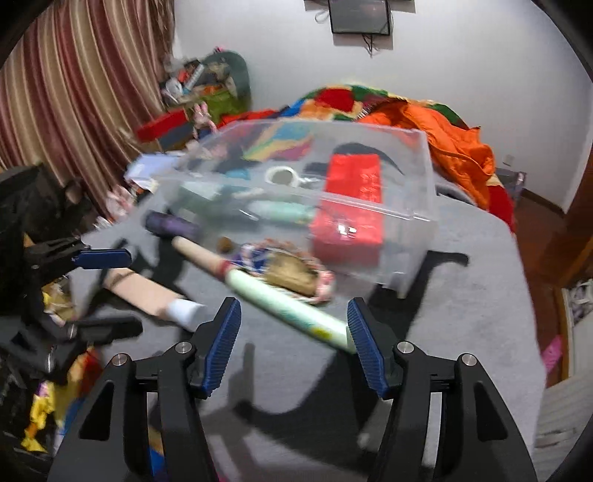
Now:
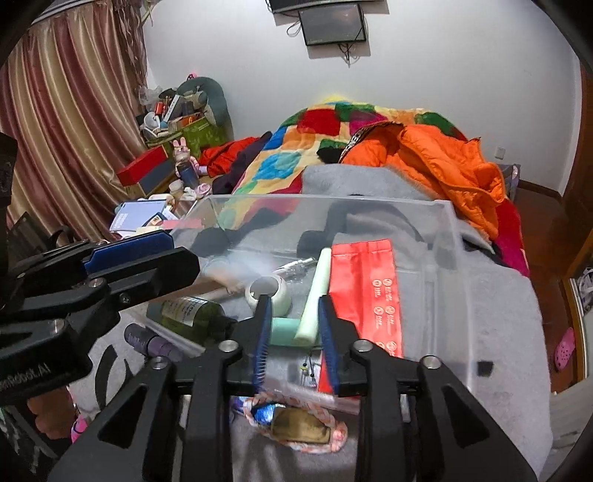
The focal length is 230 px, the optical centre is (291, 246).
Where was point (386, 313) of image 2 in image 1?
[370, 191]
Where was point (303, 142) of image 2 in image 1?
[319, 113]
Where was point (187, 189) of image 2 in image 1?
[204, 150]
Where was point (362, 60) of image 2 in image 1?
[384, 53]
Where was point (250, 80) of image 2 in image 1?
[274, 59]
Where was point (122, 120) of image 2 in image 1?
[146, 84]
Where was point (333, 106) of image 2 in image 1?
[349, 88]
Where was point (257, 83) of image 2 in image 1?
[280, 63]
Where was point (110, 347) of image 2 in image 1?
[122, 240]
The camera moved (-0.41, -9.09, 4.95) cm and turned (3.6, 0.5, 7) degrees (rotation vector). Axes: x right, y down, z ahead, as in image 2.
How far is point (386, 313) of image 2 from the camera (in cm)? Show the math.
Match in image 1: (370, 191)
Lens distortion: too large to triangulate
Depth ~ 14.5 cm
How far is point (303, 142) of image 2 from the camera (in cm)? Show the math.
Match in image 1: (319, 113)
Lens distortion: too large to triangulate
Depth ~ 68.2 cm
